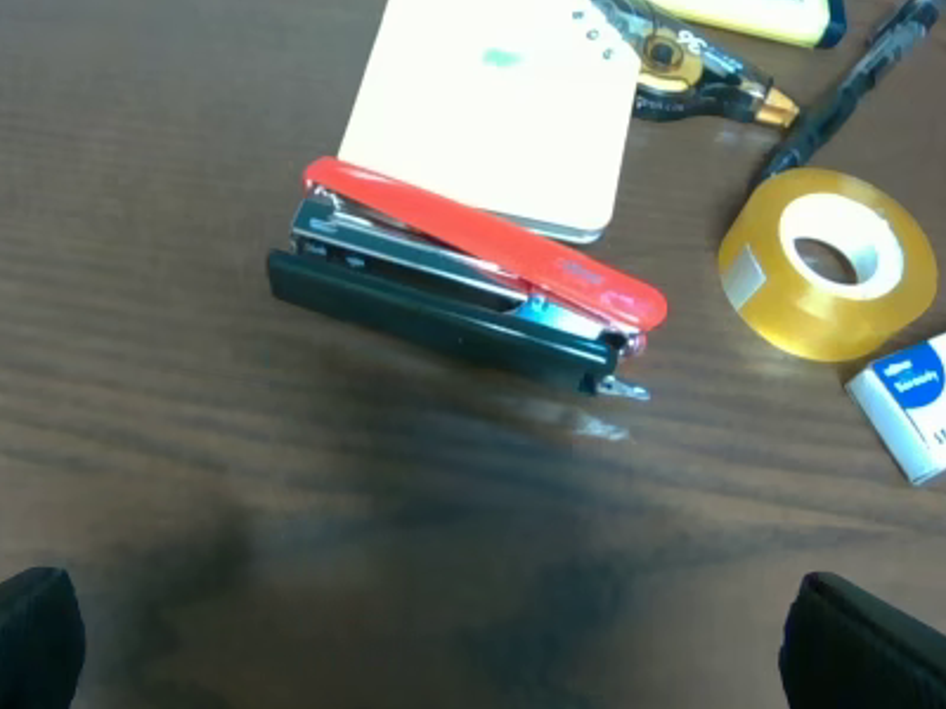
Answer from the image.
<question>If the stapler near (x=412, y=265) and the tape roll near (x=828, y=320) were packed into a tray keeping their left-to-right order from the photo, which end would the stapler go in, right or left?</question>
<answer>Left.</answer>
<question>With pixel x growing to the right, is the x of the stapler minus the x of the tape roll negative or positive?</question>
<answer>Negative.</answer>
